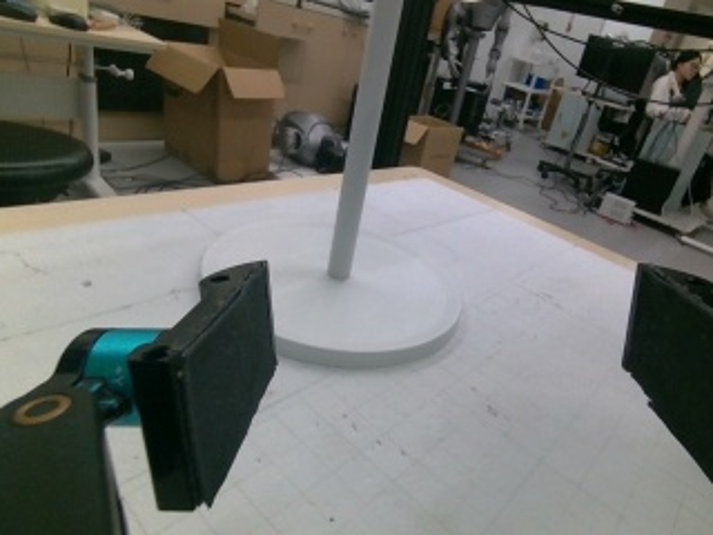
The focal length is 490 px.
<question>How far from the camera would you say the spot at column 509, row 139 is? Answer in m.</question>
<answer>About 4.46 meters from the camera.</answer>
<question>For this image, determine the depth of the spot at column 591, row 487. Answer in m.</question>
<answer>It's roughly 0.26 meters from the lens.</answer>
<question>Can you tell how far the spot at column 270, row 444 is from the camera? Answer in m.</question>
<answer>Around 0.25 meters.</answer>
